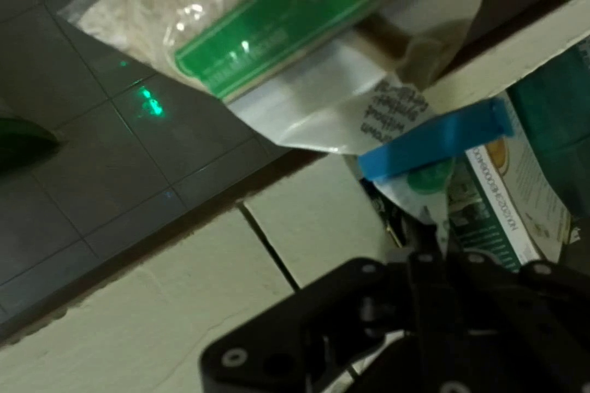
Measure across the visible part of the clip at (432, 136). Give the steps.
Real size ~ 1.4 cm
Endpoints: (427, 119), (441, 160)
Size in pixels = sqrt((441 - 427)**2 + (160 - 119)**2) = 43 px
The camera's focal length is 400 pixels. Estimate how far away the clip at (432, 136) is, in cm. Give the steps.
Distance = focal length * real size / size in pixels = 400 * 1.4 / 43 = 13.0 cm
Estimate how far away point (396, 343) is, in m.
0.092
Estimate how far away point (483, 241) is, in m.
0.224
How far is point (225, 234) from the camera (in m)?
0.164
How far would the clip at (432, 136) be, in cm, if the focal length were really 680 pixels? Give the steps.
Distance = focal length * real size / size in pixels = 680 * 1.4 / 43 = 22.1 cm
